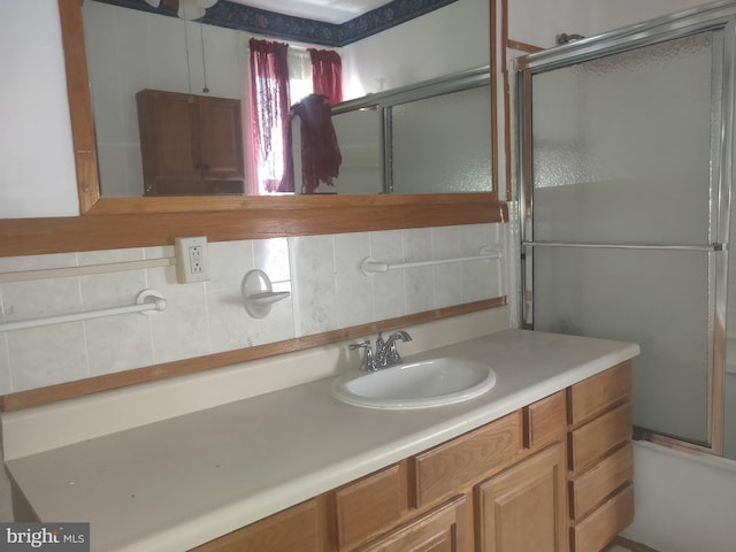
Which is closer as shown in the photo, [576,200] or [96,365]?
[96,365]

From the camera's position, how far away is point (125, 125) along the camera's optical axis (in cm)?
125

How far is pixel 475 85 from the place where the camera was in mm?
2029

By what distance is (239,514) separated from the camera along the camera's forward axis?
91 cm

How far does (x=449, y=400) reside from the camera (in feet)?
4.34

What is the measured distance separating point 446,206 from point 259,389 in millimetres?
883

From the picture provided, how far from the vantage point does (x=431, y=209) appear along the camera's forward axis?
1882 millimetres

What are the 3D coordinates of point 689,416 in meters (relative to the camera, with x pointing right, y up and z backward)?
(1.01, -0.44, -1.81)

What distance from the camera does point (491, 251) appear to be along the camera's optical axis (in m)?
2.08

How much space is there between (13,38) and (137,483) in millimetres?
871

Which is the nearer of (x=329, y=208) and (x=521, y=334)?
(x=329, y=208)

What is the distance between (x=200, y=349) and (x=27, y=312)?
375 mm

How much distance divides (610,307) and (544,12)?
116 centimetres

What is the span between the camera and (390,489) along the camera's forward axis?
114 centimetres

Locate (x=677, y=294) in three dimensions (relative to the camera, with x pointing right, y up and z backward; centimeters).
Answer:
(96, -6, -179)

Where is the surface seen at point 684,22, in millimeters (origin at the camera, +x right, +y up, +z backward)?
(899, 719, -1644)

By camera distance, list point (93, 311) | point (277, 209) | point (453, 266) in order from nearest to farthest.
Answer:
point (93, 311)
point (277, 209)
point (453, 266)

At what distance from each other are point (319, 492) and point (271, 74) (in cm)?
102

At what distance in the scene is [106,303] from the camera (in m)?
1.24

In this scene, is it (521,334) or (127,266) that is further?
(521,334)

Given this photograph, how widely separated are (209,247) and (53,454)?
54 centimetres

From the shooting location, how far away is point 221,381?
4.53ft

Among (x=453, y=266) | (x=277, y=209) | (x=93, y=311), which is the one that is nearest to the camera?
(x=93, y=311)
